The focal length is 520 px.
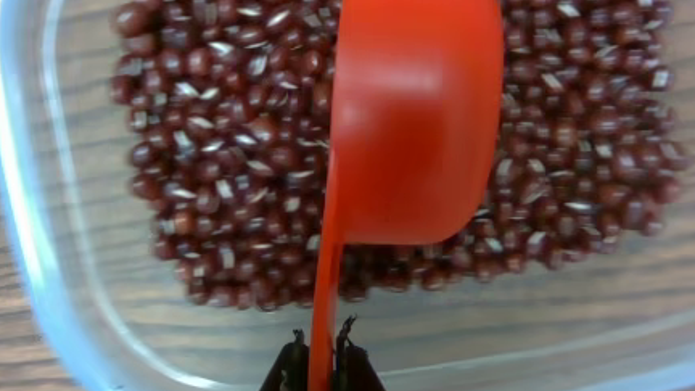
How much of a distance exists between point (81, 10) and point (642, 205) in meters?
0.17

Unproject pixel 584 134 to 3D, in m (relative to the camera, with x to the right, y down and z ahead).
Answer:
(0.062, -0.016, 0.138)

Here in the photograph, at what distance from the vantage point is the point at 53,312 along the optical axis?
0.17 m

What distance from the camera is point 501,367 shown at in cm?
17.7

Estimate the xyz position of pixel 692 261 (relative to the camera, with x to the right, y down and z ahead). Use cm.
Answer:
(11.3, 2.2, 17.4)

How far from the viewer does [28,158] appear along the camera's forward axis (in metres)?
0.16

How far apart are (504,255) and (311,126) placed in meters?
0.06

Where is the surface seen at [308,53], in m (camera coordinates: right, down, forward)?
(-0.010, -0.034, 0.125)

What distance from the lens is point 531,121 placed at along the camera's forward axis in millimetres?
139

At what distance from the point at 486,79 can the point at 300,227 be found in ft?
0.19

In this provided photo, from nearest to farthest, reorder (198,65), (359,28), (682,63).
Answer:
(359,28) < (198,65) < (682,63)

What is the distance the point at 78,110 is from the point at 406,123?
4.72 inches

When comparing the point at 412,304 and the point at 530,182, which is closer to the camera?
the point at 530,182

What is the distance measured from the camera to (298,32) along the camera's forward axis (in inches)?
4.95

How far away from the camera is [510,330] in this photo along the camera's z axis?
17.5 cm

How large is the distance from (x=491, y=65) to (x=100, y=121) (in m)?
0.12

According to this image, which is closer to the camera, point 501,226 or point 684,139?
point 501,226

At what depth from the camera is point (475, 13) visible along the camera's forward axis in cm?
9.8

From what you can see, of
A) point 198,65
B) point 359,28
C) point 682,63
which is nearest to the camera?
point 359,28

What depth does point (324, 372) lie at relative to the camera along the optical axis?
79mm

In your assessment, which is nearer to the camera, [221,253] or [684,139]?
[221,253]

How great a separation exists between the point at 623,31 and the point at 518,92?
1.13 inches

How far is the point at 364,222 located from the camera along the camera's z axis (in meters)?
0.10
